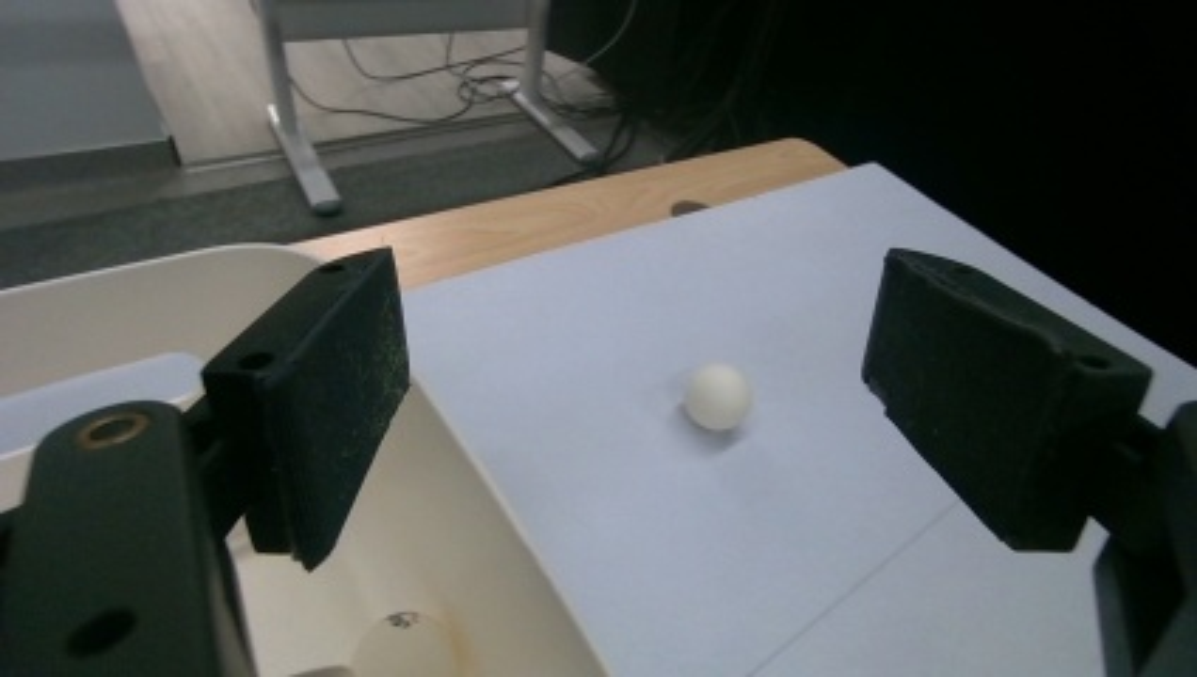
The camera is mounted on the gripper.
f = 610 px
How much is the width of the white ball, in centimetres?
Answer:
3.7
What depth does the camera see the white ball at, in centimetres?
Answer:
35.1
